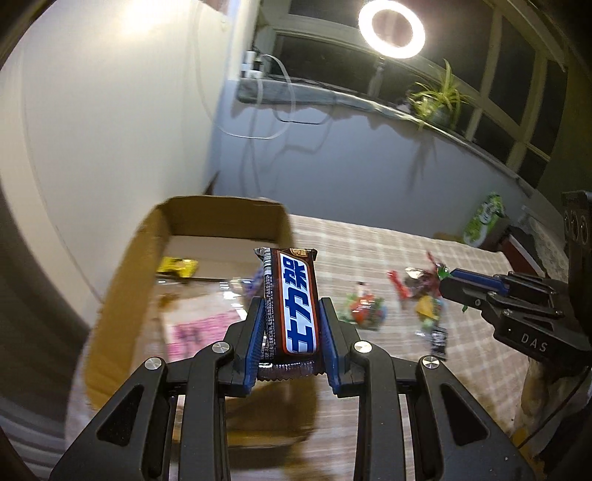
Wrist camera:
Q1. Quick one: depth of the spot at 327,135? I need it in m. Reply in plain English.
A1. The spot at 327,135 sits 0.661 m from the camera.

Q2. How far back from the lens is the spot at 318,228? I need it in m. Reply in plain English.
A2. Along the camera's viewing axis, the spot at 318,228 is 0.362 m out.

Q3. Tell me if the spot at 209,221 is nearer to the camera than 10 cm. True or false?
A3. False

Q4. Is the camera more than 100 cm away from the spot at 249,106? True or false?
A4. False

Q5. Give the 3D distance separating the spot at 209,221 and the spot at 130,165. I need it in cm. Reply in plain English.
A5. The real-world distance between the spot at 209,221 and the spot at 130,165 is approximately 14.6 cm.

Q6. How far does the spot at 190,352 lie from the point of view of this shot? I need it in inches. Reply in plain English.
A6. The distance between the lens and the spot at 190,352 is 6.1 in.

